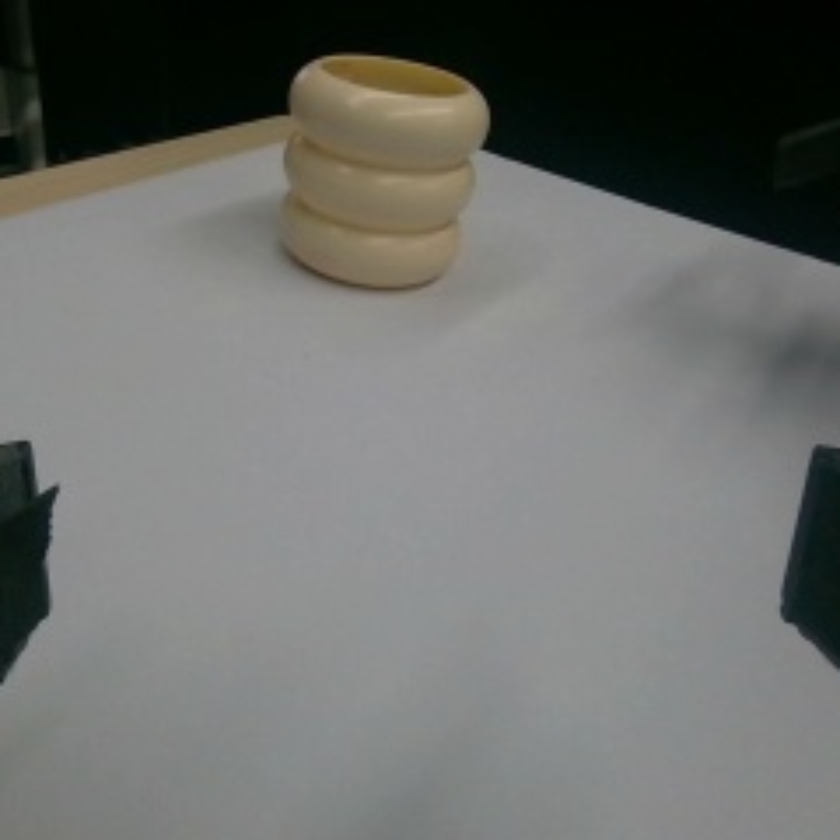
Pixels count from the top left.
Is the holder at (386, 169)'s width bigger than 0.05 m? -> yes
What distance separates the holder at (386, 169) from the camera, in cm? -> Maybe 36.5 cm.
